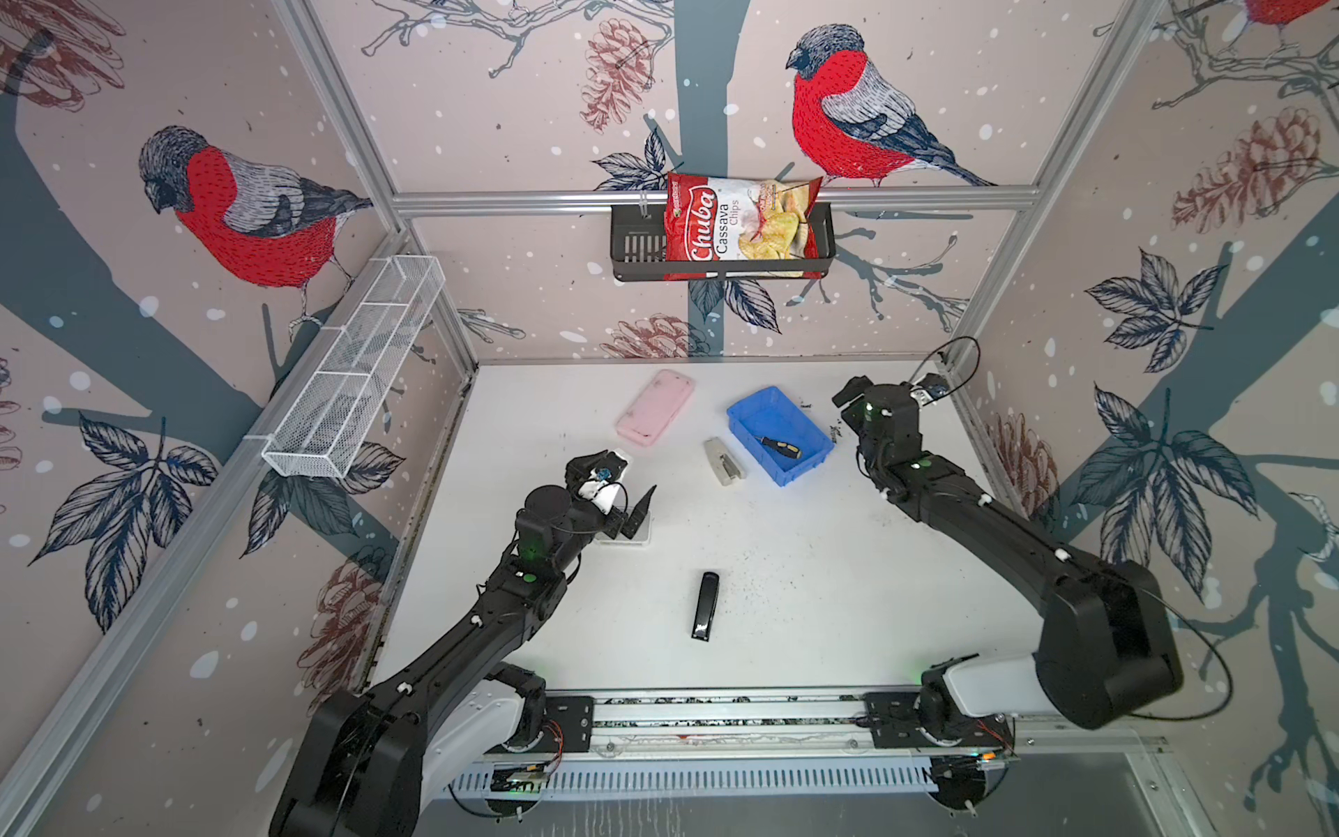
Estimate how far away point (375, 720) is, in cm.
43.5
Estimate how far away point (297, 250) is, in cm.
75.2
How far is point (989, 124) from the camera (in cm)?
87.1
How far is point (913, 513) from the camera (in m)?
0.626
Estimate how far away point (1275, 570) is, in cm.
58.3
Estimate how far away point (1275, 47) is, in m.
0.567
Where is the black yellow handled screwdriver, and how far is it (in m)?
(790, 450), 1.036 m
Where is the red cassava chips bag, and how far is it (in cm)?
(710, 217), 89.1 cm
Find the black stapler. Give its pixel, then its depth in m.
(702, 626), 0.810 m
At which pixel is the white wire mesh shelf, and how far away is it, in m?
(329, 420), 0.725 m
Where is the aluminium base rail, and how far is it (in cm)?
(831, 723), 76.0 cm
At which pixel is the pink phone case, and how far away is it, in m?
(653, 405), 1.131 m
